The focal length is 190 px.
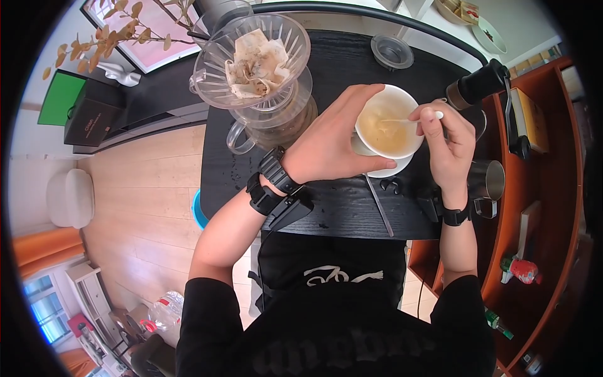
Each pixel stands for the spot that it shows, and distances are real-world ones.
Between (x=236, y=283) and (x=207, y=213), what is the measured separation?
3.112ft

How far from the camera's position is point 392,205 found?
305 millimetres

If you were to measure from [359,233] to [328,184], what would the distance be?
99 millimetres

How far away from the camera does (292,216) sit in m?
0.273

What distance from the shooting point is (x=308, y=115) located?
253 mm

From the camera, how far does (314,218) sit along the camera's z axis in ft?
1.028

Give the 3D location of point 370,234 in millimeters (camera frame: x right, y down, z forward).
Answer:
(112, 75, 309)

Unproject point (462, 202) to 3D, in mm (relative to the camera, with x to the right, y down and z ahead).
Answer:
(217, 17, 199)

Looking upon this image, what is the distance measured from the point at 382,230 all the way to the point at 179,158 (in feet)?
3.809

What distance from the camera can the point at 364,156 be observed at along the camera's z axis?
22.1 cm

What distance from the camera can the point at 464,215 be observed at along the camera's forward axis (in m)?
0.204

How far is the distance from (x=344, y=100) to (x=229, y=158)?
0.213 metres

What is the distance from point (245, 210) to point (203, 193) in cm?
13.0

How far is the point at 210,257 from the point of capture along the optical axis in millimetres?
264

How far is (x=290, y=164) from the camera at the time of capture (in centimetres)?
22.6

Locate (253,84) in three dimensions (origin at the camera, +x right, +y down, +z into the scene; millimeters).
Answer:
(-51, -105, 166)

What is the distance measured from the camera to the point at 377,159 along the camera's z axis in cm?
22.0

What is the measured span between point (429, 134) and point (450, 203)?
0.358ft
